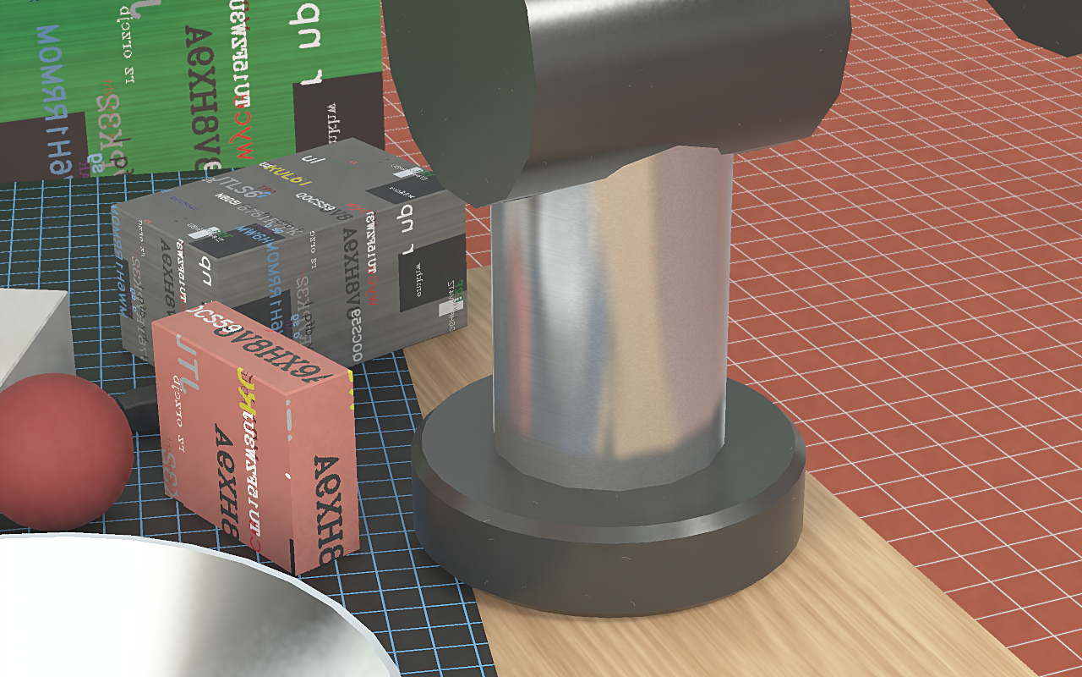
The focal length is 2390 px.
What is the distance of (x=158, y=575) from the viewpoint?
0.764m

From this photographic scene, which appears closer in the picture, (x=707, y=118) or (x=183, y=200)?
(x=707, y=118)

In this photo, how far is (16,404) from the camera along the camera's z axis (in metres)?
0.839

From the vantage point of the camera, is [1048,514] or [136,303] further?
[1048,514]

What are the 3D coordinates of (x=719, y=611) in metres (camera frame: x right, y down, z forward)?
(0.061, 0.093, 0.814)

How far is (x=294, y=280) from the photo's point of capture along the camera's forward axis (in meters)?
0.954

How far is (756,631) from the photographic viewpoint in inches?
31.58

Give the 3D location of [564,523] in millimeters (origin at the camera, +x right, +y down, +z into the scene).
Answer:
(8, 62, 797)

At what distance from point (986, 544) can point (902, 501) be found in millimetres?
100

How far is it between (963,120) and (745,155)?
31.6 cm

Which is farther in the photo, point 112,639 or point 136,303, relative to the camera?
point 136,303

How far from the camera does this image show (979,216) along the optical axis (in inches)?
109.51

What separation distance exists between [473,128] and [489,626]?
0.169 m

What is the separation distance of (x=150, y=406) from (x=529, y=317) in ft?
0.656

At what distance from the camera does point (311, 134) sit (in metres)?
1.337

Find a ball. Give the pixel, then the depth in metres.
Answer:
(61, 452), 0.832 metres

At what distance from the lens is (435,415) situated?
34.27 inches

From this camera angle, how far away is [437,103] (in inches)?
30.91
